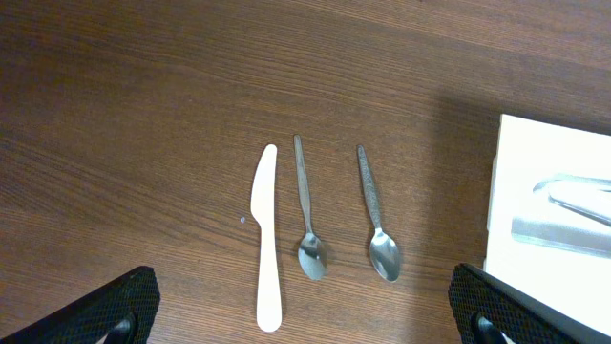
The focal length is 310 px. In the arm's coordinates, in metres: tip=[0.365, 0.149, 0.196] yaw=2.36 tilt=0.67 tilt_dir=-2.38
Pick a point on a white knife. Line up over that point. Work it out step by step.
White knife: at (262, 199)
Where the gripper would land: (300, 253)
Offset right in the picture ≈ -0.039 m
Offset up in the picture ≈ 0.052 m
Picture right, in the arm's axes = (cos(yaw), sin(yaw)) = (cos(2.36), sin(2.36)) = (-0.710, 0.704)
Picture up, in the arm's axes = (-sin(yaw), cos(yaw)) = (-0.704, -0.710)
Move = offset right * picture right + offset up * picture up = -0.039 * (-0.710, 0.704) + 0.052 * (-0.704, -0.710) = (-0.009, -0.064) m
Goal = tip + move = (0.365, 0.149) + (-0.009, -0.064) = (0.356, 0.085) m
Distance to move = sqrt((-0.009)^2 + (-0.064)^2) = 0.065 m
Lined up before moving (within 0.02 m)? 0.065 >= 0.02, so no
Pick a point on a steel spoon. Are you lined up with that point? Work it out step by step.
Steel spoon: at (385, 254)
Where the gripper would land: (300, 253)
Offset right in the picture ≈ 0.081 m
Offset up in the picture ≈ 0.000 m
Picture right, in the arm's axes = (cos(yaw), sin(yaw)) = (cos(2.36), sin(2.36)) = (-0.710, 0.704)
Picture up, in the arm's axes = (-sin(yaw), cos(yaw)) = (-0.704, -0.710)
Move = offset right * picture right + offset up * picture up = 0.081 * (-0.710, 0.704) + 0.000 * (-0.704, -0.710) = (-0.058, 0.057) m
Goal = tip + move = (0.365, 0.149) + (-0.058, 0.057) = (0.307, 0.206) m
Distance to move = sqrt((-0.058)^2 + 0.057^2) = 0.081 m
Lined up (within 0.02 m)? 0.081 >= 0.02, so no
